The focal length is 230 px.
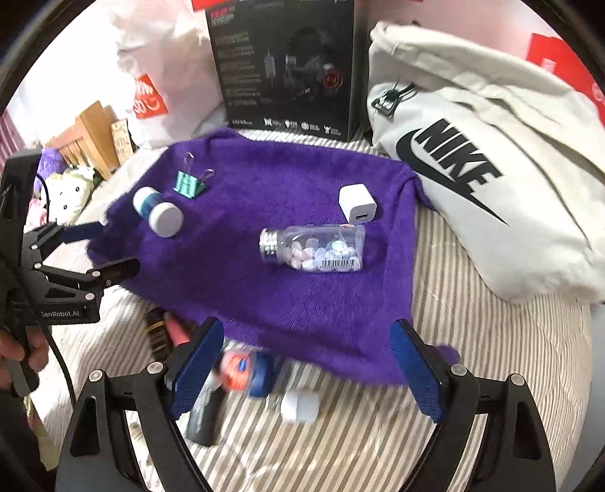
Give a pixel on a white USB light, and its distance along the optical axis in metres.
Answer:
[301,407], 0.128 metres

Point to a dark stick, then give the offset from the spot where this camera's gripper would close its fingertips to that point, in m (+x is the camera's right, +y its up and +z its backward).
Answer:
(202, 414), offset (-0.078, -0.080, -0.001)

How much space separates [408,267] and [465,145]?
0.404 feet

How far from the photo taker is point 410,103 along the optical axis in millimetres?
196

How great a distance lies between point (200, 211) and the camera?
0.24 metres

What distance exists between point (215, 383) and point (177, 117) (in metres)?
0.38

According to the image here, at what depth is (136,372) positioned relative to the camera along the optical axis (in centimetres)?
15.2

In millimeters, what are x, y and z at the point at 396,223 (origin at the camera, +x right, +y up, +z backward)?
(77, 29, -190)

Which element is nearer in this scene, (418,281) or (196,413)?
(196,413)

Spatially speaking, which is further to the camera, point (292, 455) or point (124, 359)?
point (124, 359)

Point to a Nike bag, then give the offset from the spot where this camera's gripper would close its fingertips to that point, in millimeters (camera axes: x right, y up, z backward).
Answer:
[492,170], offset (149, 107, -6)

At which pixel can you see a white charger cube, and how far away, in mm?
(357, 203), 201 mm

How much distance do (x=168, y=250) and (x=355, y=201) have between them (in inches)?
7.75

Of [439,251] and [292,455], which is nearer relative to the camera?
[292,455]

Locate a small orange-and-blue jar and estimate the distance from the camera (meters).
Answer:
(246, 369), 0.143 meters

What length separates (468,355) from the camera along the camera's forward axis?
151 mm

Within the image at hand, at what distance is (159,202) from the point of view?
215mm

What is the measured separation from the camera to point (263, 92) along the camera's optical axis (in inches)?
10.83

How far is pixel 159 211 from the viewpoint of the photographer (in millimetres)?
199

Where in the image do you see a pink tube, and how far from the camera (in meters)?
(178, 329), 0.161 meters

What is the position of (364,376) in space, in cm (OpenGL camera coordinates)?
(3.5, -7.2, -12.5)

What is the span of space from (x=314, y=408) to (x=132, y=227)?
28.5 centimetres

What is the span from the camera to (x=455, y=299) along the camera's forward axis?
0.18 meters
